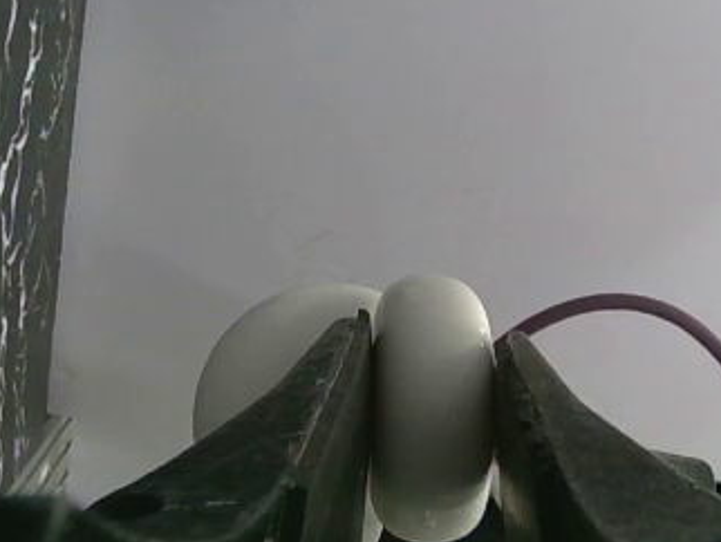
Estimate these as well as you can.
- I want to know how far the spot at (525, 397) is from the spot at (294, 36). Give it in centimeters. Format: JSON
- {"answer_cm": 62.2}
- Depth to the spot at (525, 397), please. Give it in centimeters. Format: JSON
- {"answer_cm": 10.7}
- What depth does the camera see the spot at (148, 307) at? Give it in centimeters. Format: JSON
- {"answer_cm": 74.9}
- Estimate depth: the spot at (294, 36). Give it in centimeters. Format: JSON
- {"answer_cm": 69.2}
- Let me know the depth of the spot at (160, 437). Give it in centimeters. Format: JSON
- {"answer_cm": 78.5}
